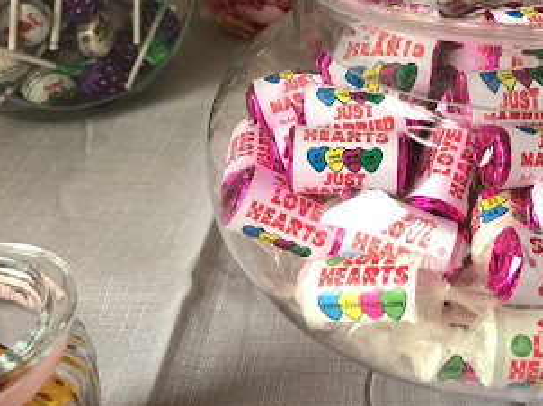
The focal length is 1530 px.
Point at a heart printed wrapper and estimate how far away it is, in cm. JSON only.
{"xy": [367, 290], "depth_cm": 49.7}
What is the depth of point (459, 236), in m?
0.50
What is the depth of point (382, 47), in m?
0.52
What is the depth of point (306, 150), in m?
0.52
